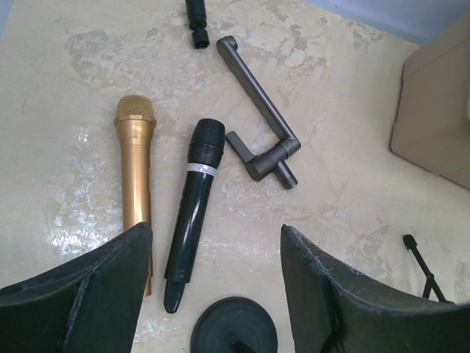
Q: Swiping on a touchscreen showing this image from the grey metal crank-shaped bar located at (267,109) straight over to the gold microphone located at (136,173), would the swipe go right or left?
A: Left.
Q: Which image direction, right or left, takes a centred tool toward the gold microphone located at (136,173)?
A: Left.
